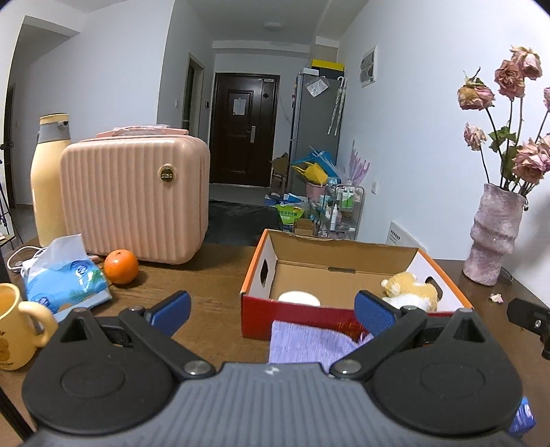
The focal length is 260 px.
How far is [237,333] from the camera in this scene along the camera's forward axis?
0.324 m

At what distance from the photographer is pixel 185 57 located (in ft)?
8.510

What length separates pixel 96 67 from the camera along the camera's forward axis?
76.78 inches

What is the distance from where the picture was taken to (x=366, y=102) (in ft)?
6.383

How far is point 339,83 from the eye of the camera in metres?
2.580

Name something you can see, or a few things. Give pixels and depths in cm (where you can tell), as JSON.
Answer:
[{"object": "pink ribbed case", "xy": [136, 199], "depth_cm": 39.9}, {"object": "lilac knitted cloth", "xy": [309, 344], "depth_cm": 25.8}, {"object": "yellow bottle", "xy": [49, 179]}, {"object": "open cardboard box", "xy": [343, 271], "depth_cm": 50.7}, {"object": "yellow mug", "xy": [17, 330]}, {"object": "yellow-and-white plush toy", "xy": [412, 291], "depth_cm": 35.4}]

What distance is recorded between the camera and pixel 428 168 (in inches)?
43.08

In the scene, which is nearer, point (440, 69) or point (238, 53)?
point (440, 69)

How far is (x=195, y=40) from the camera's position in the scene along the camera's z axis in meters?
2.756

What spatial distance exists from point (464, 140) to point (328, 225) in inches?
55.48

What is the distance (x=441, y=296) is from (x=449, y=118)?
0.967 m

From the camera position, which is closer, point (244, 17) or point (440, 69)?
point (440, 69)

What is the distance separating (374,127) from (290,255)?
1.728m

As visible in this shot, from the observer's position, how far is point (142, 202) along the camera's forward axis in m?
0.401

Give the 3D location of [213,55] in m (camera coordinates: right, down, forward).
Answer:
(-1.078, -3.127, 3.758)

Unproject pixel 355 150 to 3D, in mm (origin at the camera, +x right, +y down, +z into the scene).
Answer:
(772, -740, 2245)

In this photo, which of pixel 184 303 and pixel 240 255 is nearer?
pixel 184 303

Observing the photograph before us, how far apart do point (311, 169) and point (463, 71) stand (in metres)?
1.927
